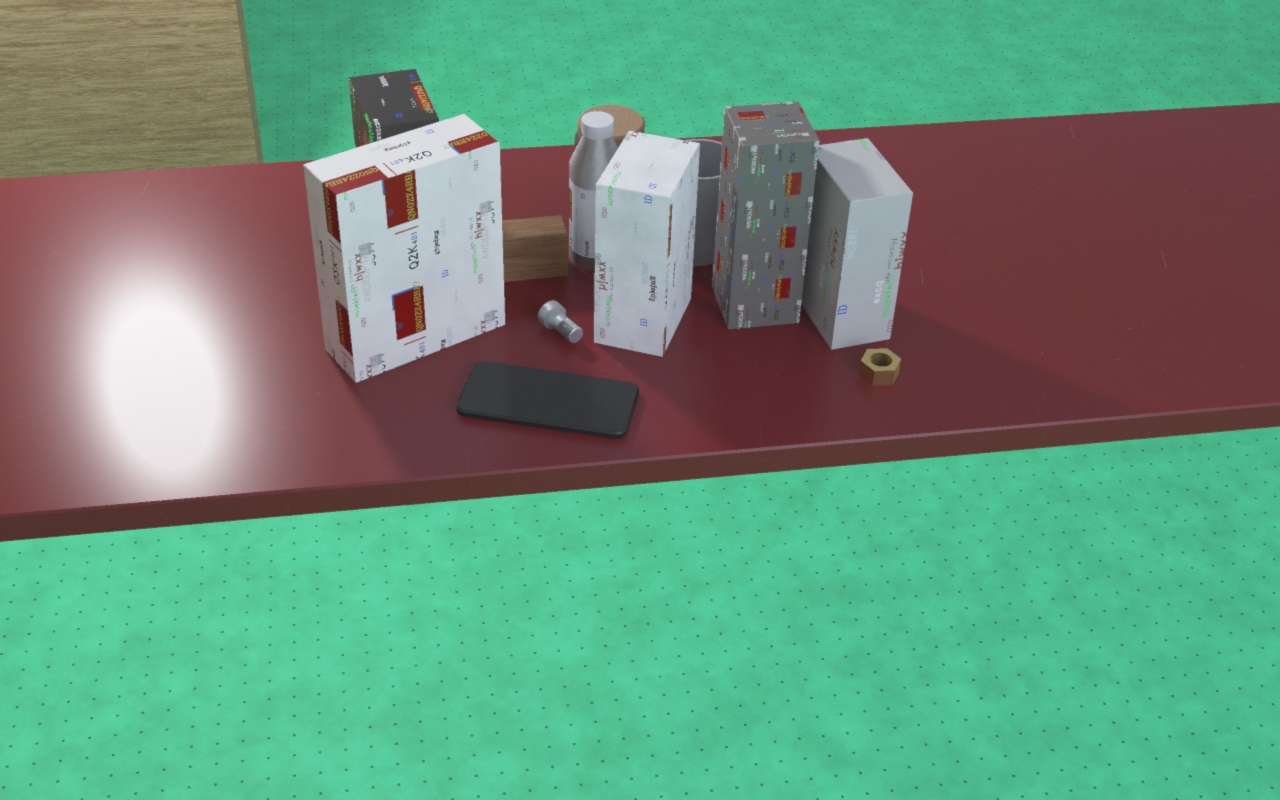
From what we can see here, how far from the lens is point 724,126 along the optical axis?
1.458m

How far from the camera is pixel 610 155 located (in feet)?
4.999

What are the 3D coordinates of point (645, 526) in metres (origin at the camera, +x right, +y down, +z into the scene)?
(0.009, 0.196, 2.529)

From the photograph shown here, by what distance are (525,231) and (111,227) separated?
1.396 ft

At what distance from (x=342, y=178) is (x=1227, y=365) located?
2.681 ft

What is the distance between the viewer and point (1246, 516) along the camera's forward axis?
8.480ft

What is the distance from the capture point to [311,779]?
2.141 m

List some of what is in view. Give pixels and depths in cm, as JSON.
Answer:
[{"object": "box", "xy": [855, 244], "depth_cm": 143.4}]

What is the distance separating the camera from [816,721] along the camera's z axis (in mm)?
2240

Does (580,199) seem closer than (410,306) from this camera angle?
No

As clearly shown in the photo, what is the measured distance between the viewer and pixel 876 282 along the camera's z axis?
147.0 centimetres

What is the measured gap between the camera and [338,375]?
1.456 m

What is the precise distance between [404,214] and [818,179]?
371mm

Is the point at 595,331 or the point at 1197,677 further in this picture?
the point at 1197,677

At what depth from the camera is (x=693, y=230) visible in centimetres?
150.5

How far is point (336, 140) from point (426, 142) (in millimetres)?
2080

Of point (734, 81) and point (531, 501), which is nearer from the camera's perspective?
point (531, 501)

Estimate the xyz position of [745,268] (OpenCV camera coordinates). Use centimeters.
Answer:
(9.6, -12.0, 148.3)
